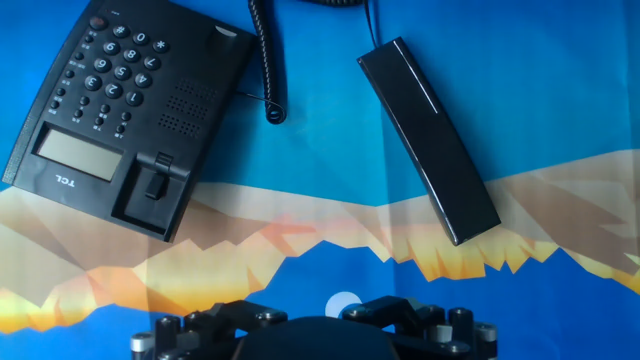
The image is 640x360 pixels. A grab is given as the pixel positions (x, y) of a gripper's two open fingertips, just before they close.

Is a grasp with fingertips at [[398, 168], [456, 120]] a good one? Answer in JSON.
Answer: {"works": true}

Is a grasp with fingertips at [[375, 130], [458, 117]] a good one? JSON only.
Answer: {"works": true}

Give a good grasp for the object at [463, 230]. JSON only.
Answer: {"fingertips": [[392, 157], [458, 124]]}

